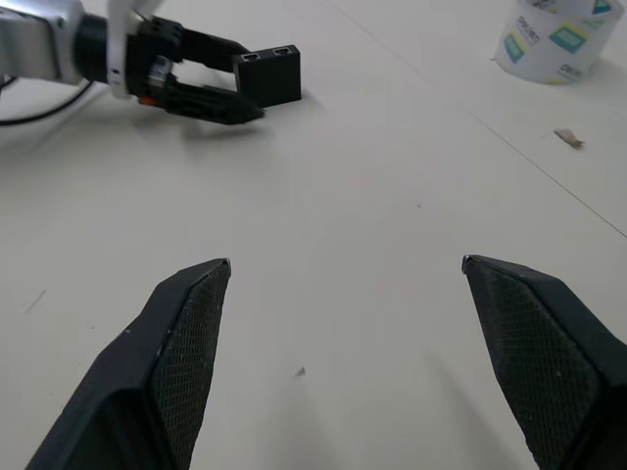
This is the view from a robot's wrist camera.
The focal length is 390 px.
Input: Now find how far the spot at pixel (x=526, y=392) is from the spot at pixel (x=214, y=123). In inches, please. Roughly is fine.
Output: About 11 inches, straight-line.
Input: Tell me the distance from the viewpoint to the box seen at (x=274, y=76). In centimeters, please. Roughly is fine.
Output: Maybe 30 centimeters.
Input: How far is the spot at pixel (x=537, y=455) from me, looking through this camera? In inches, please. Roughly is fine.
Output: The camera is 3 inches from the spot at pixel (x=537, y=455).
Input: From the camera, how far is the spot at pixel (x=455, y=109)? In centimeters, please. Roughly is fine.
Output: Its depth is about 32 centimeters.
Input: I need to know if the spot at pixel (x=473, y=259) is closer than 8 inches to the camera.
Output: Yes.
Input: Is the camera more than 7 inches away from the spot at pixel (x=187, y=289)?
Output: No.
